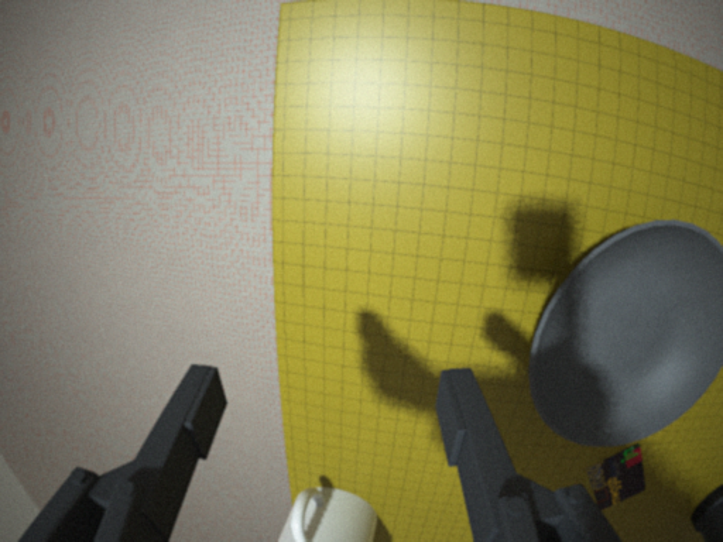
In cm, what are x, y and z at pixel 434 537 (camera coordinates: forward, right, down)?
(31.7, 7.6, 27.9)

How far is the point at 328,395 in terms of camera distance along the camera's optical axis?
0.275 meters

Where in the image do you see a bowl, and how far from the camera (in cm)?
(631, 335), 20.9 cm

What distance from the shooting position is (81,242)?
1082 millimetres

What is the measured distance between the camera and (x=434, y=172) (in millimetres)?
209

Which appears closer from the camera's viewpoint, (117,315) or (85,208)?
(85,208)

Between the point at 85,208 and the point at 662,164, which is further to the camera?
the point at 85,208

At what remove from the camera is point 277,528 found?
1.391 metres

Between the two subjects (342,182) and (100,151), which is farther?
(100,151)

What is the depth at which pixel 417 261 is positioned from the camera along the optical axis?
0.747ft

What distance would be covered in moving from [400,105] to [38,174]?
1563mm

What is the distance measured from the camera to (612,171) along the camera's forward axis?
7.28 inches

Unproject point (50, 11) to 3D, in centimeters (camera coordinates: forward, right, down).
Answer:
(81.5, -119.1, -99.1)

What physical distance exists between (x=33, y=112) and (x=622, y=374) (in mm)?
1793

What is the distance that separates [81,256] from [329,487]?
51.25 inches

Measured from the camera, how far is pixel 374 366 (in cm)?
25.8

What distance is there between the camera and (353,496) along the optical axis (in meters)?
0.310

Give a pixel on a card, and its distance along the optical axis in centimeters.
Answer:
(617,477), 25.3 centimeters

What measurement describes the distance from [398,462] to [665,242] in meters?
0.261

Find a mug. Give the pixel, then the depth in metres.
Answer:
(329,517), 0.281 metres
